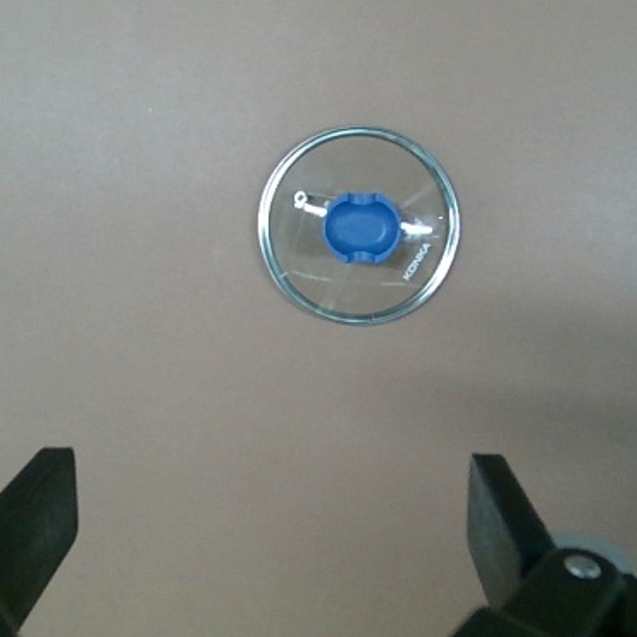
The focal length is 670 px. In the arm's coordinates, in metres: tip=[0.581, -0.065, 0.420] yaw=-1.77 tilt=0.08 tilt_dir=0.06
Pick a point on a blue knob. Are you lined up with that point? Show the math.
Blue knob: at (362, 228)
Going straight down, the gripper lands at: (315, 306)
Offset right in the picture ≈ 0.040 m
Offset up in the picture ≈ 0.067 m
Picture right, in the arm's axes = (cos(yaw), sin(yaw)) = (cos(-1.77), sin(-1.77)) = (-0.198, -0.980)
Picture up, in the arm's axes = (-sin(yaw), cos(yaw)) = (0.980, -0.198)
Move = offset right · picture right + offset up · picture up = 0.040 · (-0.198, -0.980) + 0.067 · (0.980, -0.198) = (0.058, -0.052) m
Target = tip + move = (0.581, -0.065) + (0.058, -0.052) = (0.639, -0.117) m
Distance to move = √(0.058² + (-0.052)²) = 0.078 m
Lined up (within 0.02 m)? 0.078 ≥ 0.02, so no
